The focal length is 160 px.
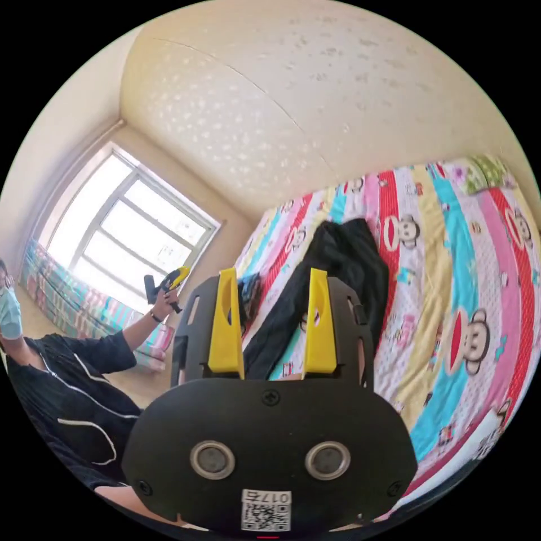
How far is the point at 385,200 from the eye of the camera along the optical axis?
55.6 centimetres

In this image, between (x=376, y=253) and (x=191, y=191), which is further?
(x=191, y=191)

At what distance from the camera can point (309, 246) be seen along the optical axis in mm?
764

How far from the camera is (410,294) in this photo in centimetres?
34.4

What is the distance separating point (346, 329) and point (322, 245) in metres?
0.66

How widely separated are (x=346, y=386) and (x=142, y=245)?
1867mm

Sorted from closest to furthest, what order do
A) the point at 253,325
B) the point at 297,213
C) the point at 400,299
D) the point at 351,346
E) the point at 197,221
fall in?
1. the point at 351,346
2. the point at 400,299
3. the point at 253,325
4. the point at 297,213
5. the point at 197,221

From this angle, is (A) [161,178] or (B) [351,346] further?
(A) [161,178]

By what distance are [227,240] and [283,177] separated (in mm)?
883

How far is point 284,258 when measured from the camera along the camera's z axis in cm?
88.7

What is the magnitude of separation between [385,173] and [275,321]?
964 millimetres

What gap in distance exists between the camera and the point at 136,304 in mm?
1267

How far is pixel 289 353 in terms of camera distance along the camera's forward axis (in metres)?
0.56

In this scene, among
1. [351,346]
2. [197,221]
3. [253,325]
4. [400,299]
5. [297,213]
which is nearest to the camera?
[351,346]

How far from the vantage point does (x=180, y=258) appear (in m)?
1.55

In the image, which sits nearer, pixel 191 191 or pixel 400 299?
pixel 400 299

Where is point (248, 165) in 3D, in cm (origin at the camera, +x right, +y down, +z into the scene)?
(-17.7, -86.9, 106.0)

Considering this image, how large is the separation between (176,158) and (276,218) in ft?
4.29

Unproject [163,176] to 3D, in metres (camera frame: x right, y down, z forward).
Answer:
(-1.101, -1.030, 1.204)

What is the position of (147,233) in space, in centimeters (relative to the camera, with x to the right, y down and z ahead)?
(-128.4, -45.2, 131.0)

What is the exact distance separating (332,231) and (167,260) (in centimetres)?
158.9

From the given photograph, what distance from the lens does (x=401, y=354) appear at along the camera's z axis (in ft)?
0.95

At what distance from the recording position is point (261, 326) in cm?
71.8
